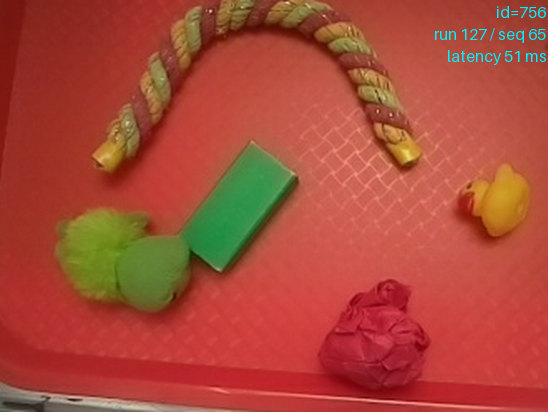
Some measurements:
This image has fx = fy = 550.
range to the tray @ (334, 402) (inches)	11
